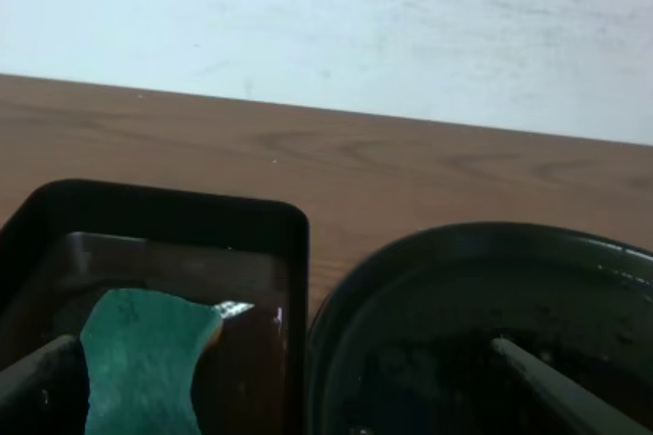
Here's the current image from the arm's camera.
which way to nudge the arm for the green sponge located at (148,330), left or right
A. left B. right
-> A. left
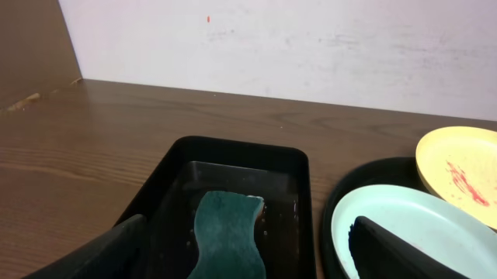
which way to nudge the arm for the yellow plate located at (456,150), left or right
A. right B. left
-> A. right
